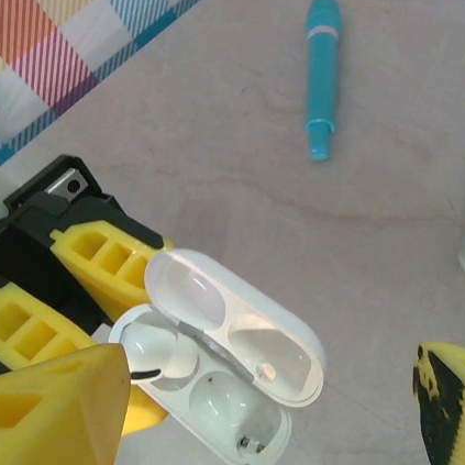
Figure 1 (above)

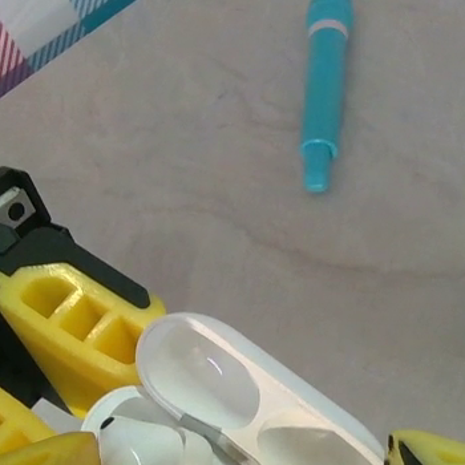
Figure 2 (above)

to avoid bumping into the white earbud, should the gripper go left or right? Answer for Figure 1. Right
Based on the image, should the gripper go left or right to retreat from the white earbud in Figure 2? Right
